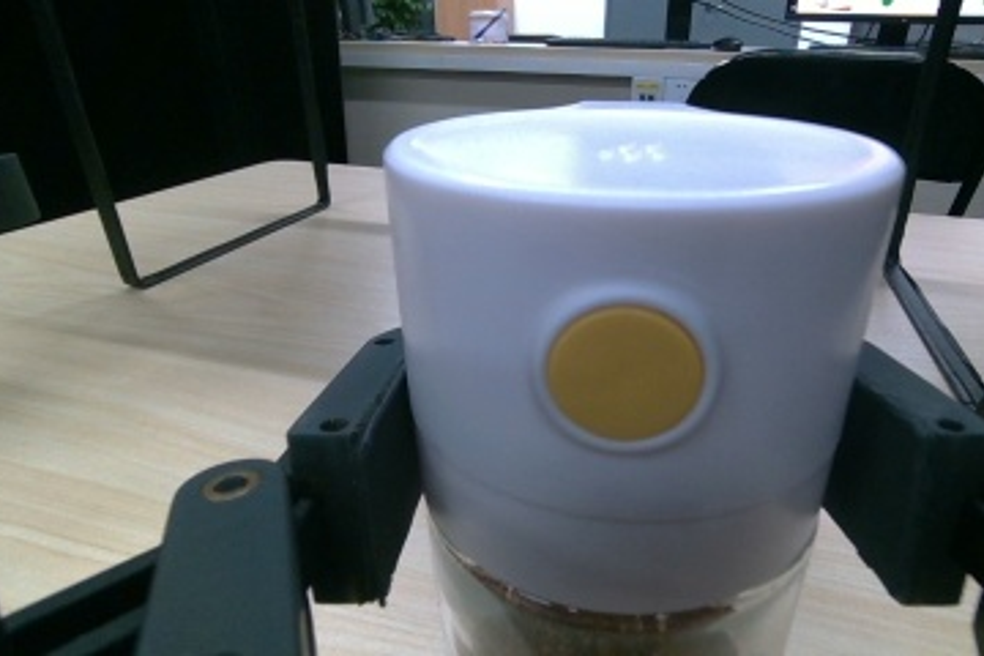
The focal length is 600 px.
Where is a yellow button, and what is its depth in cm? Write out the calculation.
Location: (627, 362)
Opposite edges: (548, 373), (703, 373)
Apparent size = 703 - 548 = 155 px
Actual size ≈ 1.5 cm
Distance = focal length * actual size / apparent size = 600 * 1.5 / 155 = 5.8 cm
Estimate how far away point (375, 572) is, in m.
0.071
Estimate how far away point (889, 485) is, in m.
0.072
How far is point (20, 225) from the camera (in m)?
0.209
